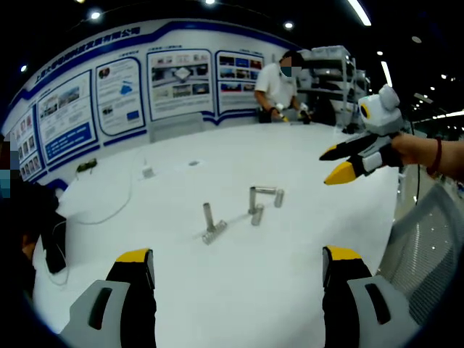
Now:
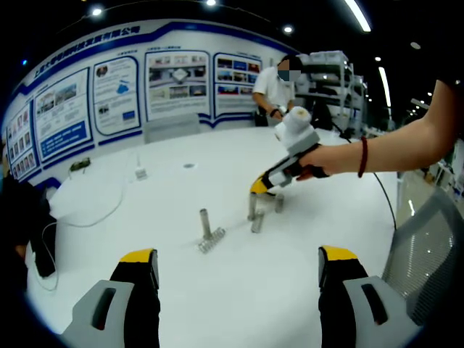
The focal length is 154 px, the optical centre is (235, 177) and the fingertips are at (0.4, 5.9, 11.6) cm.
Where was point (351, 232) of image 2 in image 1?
[350, 225]
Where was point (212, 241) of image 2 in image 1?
[215, 233]
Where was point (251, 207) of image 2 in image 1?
[252, 201]
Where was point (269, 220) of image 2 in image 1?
[269, 213]
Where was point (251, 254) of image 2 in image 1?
[251, 245]
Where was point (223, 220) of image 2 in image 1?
[225, 213]
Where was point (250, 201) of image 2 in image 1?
[250, 195]
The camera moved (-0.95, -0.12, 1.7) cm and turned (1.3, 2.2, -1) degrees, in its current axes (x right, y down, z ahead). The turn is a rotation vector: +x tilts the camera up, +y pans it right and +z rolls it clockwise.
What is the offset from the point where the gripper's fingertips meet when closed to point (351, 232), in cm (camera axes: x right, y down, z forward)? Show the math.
Match in image 1: (350, 225)
Lens distortion: too large to triangulate
Depth: about 22.6 cm
Right of the camera: about 23.1 cm
Down from the camera: about 10.8 cm
From the fingertips = (right, down, depth) - fingertips = (23.1, 10.8, 22.6) - (0.4, 5.9, 11.6) = (22.7, 4.9, 11.0) cm
Between the fingers? no
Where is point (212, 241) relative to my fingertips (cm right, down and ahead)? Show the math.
Match in image 1: (215, 233)
Lens distortion: small
With the camera's turn undone = (215, 233) rotated by (-1.3, -2.2, 1) degrees = (208, 237)
Parallax in x = 208 - 212 = -4 px, too small to triangulate
Depth: about 23.6 cm
Right of the camera: about -3.8 cm
Down from the camera: about 10.5 cm
From the fingertips = (right, down, depth) - fingertips = (-3.8, 10.5, 23.6) - (0.4, 5.9, 11.6) = (-4.2, 4.6, 12.0) cm
Between the fingers? no
